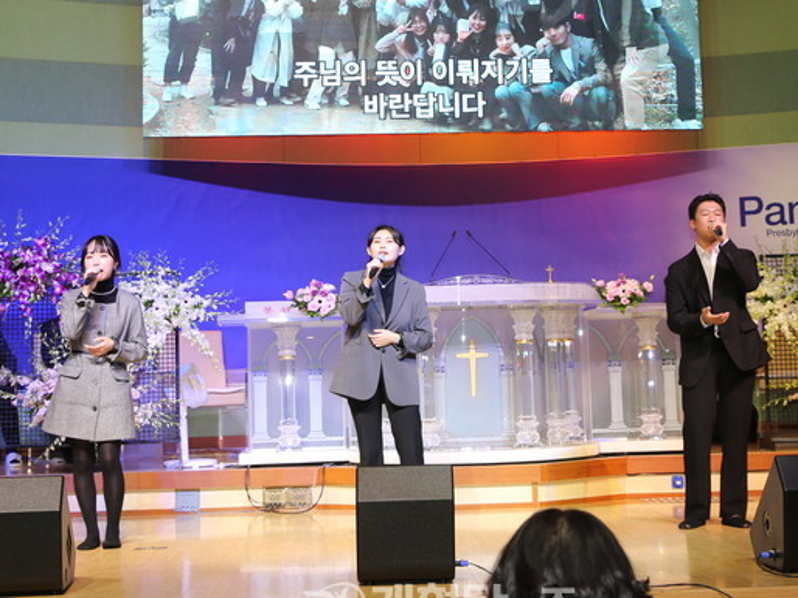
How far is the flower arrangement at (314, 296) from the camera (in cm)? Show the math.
Edges: (284, 296), (338, 296)
True size ≈ 31.1 cm
Size in pixels = 338 - 284 = 54 px
Focal length ≈ 1240 px
Distance from the camera = focal length · true size / size in pixels = 1240 · 31.1 / 54 = 714.1 cm
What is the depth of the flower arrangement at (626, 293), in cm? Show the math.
Edges: (597, 295), (653, 285)
True size ≈ 34.7 cm
Size in pixels = √((653 - 597)² + (295 - 285)²) = 57 px
Distance from the camera = focal length · true size / size in pixels = 1240 · 34.7 / 57 = 754.9 cm
